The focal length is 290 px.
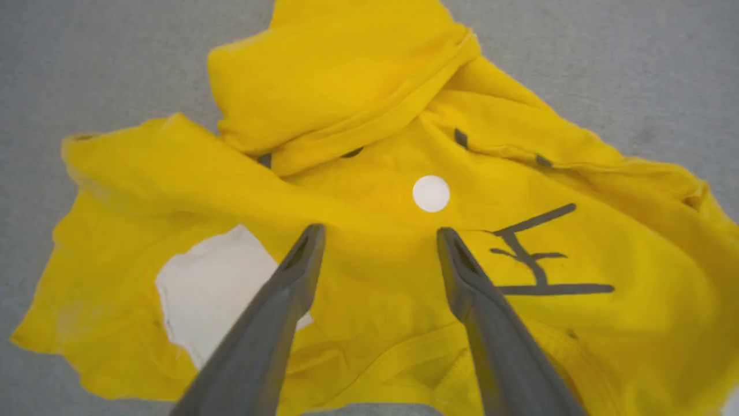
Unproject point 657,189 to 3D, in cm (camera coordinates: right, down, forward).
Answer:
(14.1, -0.9, 13.5)

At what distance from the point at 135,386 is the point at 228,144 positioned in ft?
0.39

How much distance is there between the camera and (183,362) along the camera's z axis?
4.89 inches

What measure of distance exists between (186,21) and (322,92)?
14.5 cm

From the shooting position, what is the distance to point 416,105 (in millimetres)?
131

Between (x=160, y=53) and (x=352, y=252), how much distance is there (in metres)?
0.18

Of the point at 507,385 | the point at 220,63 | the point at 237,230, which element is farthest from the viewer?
the point at 237,230

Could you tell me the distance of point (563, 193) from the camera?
5.37 inches

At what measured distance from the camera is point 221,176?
0.371ft

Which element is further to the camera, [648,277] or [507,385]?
[648,277]

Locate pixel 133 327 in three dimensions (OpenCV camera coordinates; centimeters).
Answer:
(-10.9, 5.5, 12.7)

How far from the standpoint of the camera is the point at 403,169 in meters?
0.14

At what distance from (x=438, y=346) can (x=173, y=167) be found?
133 millimetres

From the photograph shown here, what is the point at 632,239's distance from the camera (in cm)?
12.7

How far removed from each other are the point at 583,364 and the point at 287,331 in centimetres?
13.8

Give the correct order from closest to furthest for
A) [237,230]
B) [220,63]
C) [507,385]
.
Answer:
[507,385], [220,63], [237,230]

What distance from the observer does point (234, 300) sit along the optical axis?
128 mm

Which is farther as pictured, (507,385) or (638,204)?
(638,204)

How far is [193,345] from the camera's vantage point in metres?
0.12

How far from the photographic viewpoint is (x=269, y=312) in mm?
69

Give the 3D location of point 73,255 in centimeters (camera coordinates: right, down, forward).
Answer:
(-14.5, 2.3, 13.2)

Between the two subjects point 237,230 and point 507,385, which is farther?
point 237,230

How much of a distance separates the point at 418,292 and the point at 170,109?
17.7 centimetres
